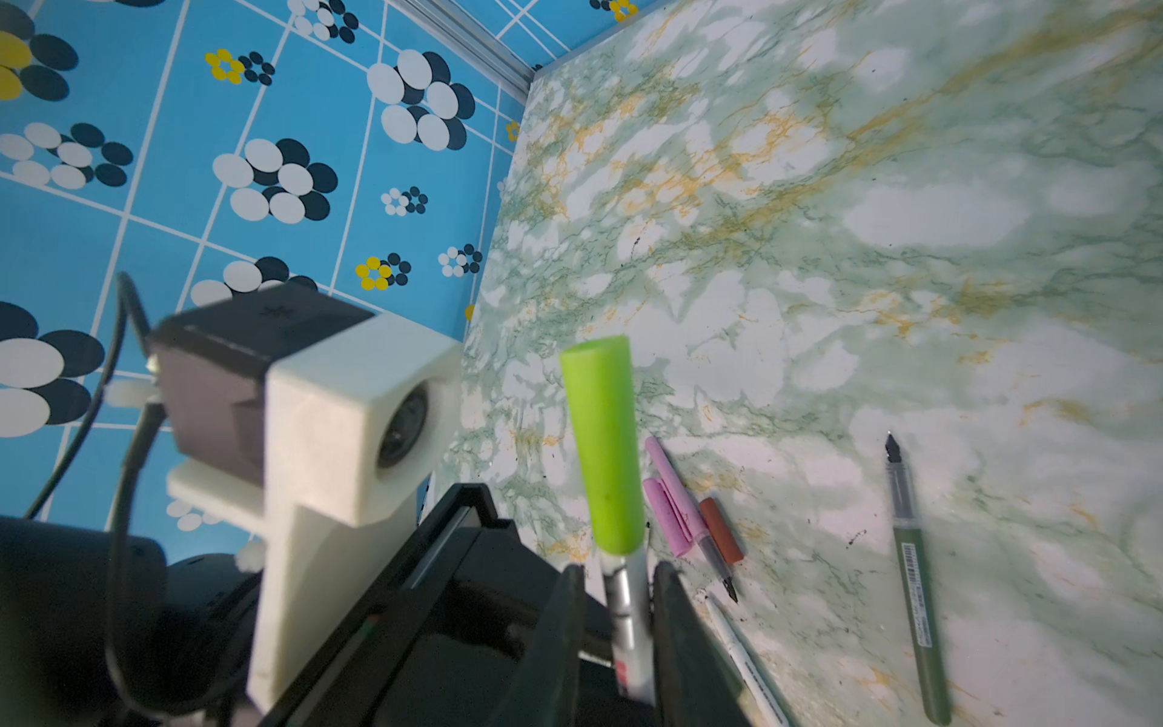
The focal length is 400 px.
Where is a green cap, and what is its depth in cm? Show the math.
Position in the image: (595, 365)
Edges: (578, 451), (637, 443)
Span in the image = sqrt((637 - 578)^2 + (451 - 443)^2) = 60 px
True span: about 1.1 cm
Distance from the camera = focal length * true span / span in the image = 400 * 1.1 / 60 = 7.3 cm
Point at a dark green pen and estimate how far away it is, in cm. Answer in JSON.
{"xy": [906, 523], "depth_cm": 20.7}
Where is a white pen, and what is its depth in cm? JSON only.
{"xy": [736, 652], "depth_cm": 25.3}
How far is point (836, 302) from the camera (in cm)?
25.9
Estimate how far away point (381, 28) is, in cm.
55.9
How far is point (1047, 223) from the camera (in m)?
0.20
